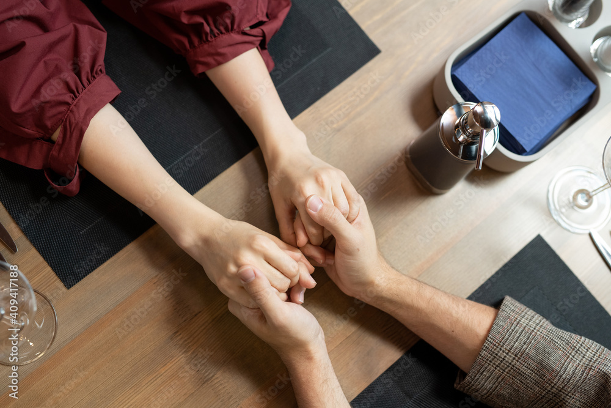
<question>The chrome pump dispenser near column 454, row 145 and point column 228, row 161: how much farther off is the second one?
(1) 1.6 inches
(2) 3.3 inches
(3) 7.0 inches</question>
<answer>2</answer>
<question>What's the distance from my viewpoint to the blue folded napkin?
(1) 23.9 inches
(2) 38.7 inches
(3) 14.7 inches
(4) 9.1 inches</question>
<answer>1</answer>
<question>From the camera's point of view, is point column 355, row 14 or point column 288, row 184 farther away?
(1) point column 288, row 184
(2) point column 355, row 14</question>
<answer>2</answer>
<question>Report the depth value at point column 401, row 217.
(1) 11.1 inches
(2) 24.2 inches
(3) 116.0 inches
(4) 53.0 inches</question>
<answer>2</answer>
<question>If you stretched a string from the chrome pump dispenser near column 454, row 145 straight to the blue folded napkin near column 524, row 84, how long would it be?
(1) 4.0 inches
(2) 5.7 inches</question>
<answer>2</answer>
